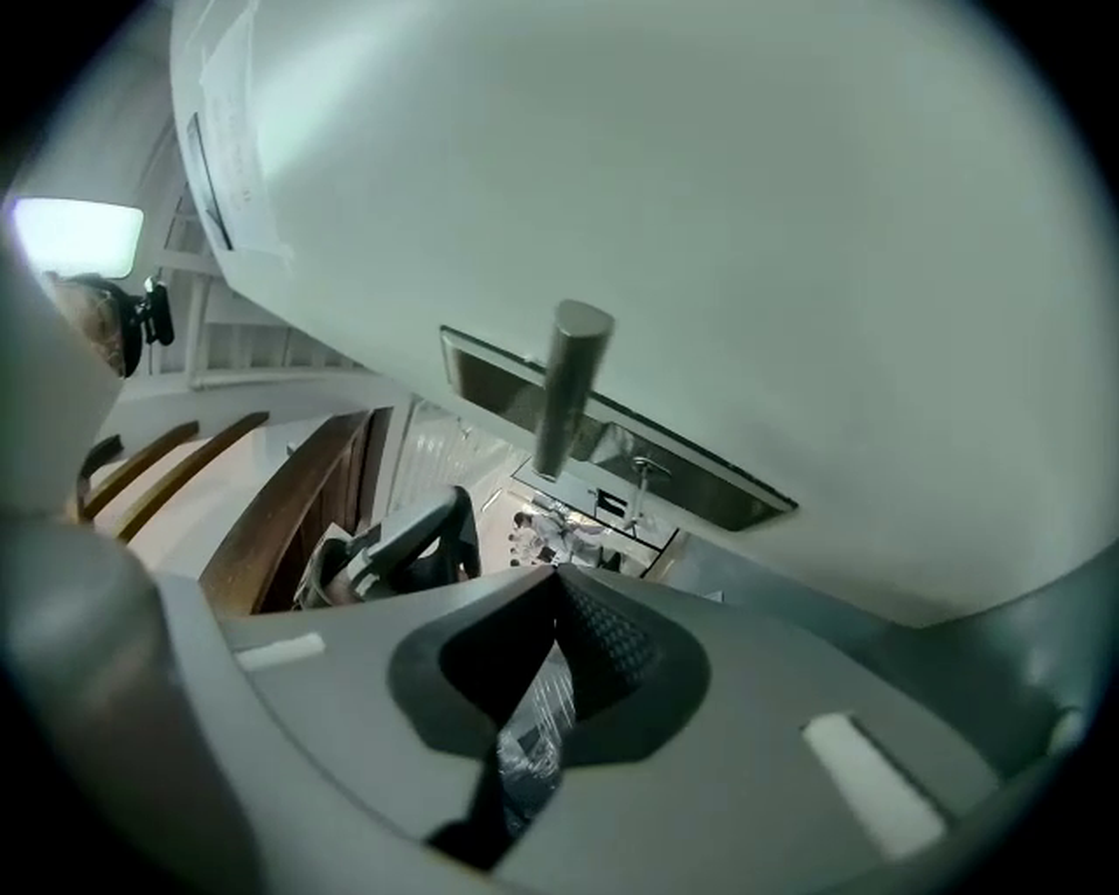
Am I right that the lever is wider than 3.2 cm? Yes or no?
No.
